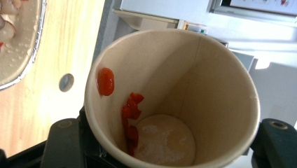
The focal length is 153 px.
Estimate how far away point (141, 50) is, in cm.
11.1
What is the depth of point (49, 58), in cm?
31.8
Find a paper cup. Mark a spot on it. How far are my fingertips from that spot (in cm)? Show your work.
Where the fingertips would meet: pixel (160, 92), depth ≈ 11.2 cm
Paper cup: pixel (171, 98), depth ≈ 16.2 cm
Forward = object depth - fingertip depth = 16.2 - 11.2 = 5.0 cm
Right of the fingertips ≈ 1.7 cm
Down from the fingertips ≈ 0.9 cm
Distance = √(forward² + right² + down²) = √(5.0² + 1.7² + 0.9²) = 5.4 cm
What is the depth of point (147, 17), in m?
1.446
